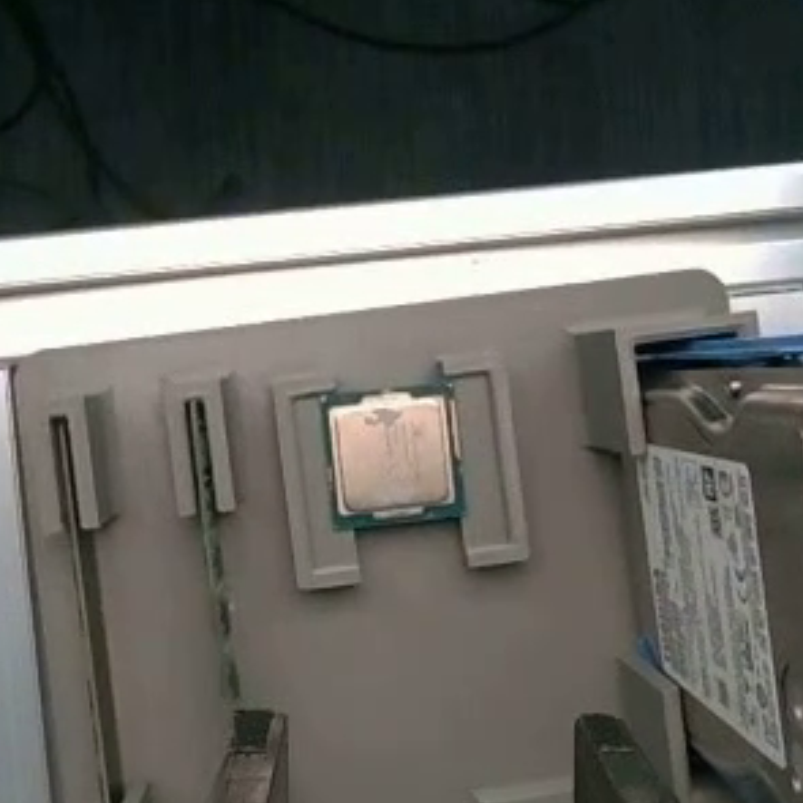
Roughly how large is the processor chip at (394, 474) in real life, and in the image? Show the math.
Actual size ≈ 3.6 cm
Edge pixels: (387, 393), (399, 523)
Apparent size = sqrt((399 - 387)^2 + (523 - 393)^2) = 131 px
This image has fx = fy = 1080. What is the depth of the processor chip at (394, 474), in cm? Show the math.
Depth = focal length * actual size / apparent size = 1080 * 3.6 / 131 = 29.7 cm
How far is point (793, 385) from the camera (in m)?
0.20
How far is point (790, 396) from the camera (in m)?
0.20
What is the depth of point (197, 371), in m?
0.31
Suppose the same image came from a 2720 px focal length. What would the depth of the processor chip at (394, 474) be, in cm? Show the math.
Depth = focal length * actual size / apparent size = 2720 * 3.6 / 131 = 74.7 cm
